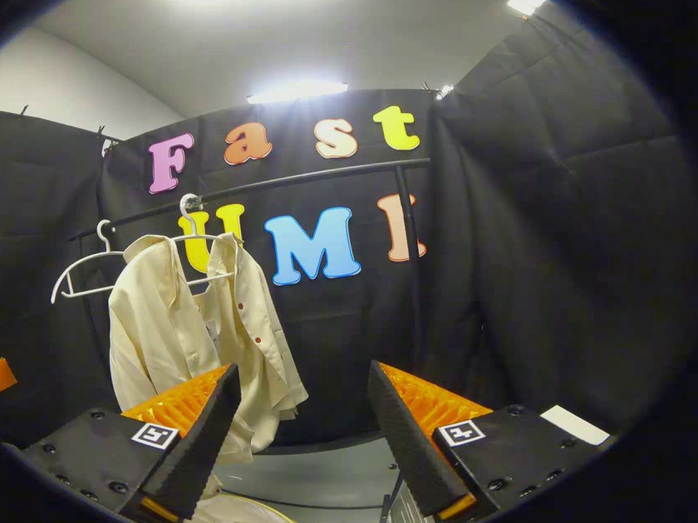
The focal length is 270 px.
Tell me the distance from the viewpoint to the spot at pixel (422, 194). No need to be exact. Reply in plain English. Its depth is about 1084 mm.
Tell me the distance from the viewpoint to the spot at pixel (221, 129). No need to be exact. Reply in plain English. Its depth is about 1022 mm.
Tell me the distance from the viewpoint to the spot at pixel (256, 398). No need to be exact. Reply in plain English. Its depth is about 590 mm.
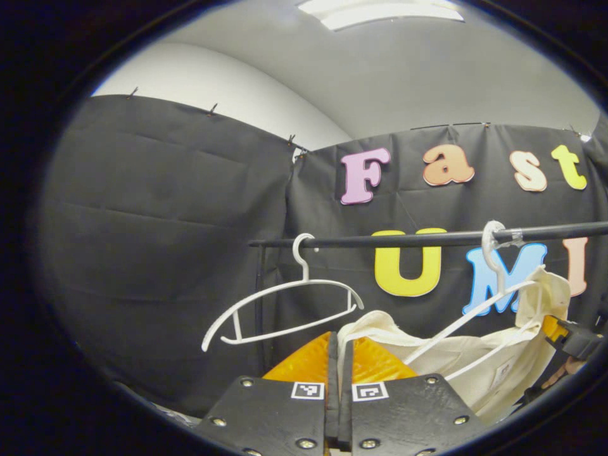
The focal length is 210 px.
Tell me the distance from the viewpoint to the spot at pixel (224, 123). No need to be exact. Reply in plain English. Its depth is about 1071 mm.
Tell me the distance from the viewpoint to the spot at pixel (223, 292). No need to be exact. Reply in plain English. Its depth is about 943 mm.
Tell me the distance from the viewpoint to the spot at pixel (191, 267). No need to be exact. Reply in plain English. Its depth is about 863 mm.
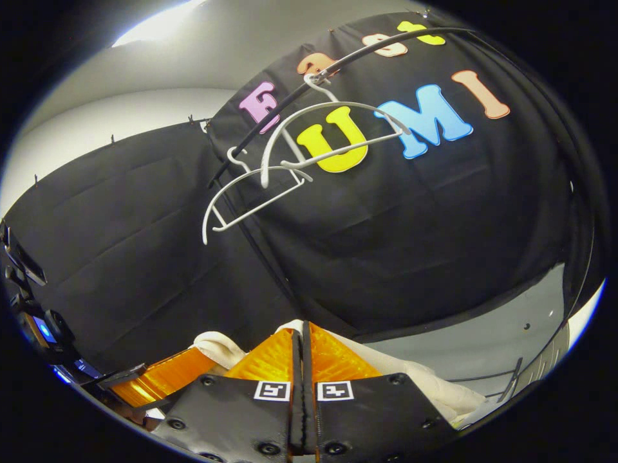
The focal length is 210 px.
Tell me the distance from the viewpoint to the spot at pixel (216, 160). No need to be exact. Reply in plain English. Its depth is about 1130 mm.
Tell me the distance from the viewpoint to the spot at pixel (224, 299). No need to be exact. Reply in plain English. Its depth is about 1090 mm.
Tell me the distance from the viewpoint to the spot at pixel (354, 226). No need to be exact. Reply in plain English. Its depth is about 986 mm.
